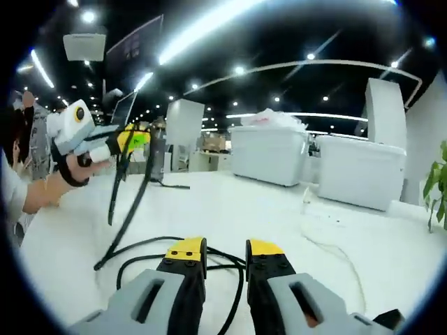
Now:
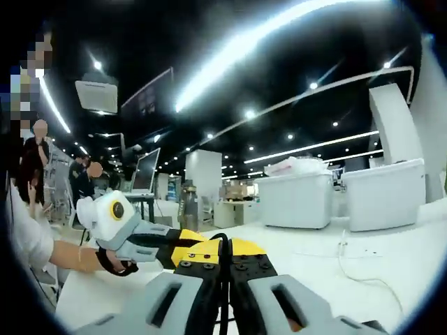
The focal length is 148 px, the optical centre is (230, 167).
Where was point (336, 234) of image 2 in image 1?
[302, 193]
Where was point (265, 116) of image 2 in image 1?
[254, 75]
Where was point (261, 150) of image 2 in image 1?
[245, 107]
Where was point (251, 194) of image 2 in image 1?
[228, 148]
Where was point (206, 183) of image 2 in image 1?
[185, 133]
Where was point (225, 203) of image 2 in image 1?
[201, 153]
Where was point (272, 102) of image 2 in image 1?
[263, 62]
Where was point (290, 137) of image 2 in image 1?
[276, 99]
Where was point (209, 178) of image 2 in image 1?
[189, 128]
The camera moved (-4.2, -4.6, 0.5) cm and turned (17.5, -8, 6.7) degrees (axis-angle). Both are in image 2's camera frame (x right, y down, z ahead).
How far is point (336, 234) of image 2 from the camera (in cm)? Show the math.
Match in image 1: (302, 193)
Lens distortion: too large to triangulate
Depth ≈ 43.5 cm
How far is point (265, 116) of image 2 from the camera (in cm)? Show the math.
Match in image 1: (254, 75)
Lens distortion: too large to triangulate
Depth ≈ 368.9 cm
